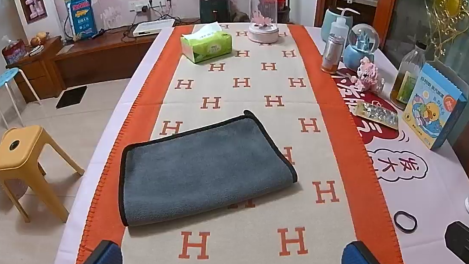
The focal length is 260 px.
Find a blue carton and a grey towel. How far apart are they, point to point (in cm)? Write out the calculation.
Blue carton: pixel (438, 97), depth: about 43.8 cm
Grey towel: pixel (224, 163), depth: about 47.2 cm
Gap across the image: about 50.3 cm
Depth gap = 47.2 - 43.8 = 3.4 cm
Straight-line distance = sqrt(gap across the image^2 + depth gap^2) = sqrt(50.3^2 + 3.4^2) = 50.4 cm
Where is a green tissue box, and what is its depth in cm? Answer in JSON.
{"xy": [208, 43], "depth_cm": 71.3}
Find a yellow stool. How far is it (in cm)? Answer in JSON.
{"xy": [15, 159], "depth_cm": 93.4}
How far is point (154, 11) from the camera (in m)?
1.965
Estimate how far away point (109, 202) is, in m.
0.437
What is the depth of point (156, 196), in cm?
42.4
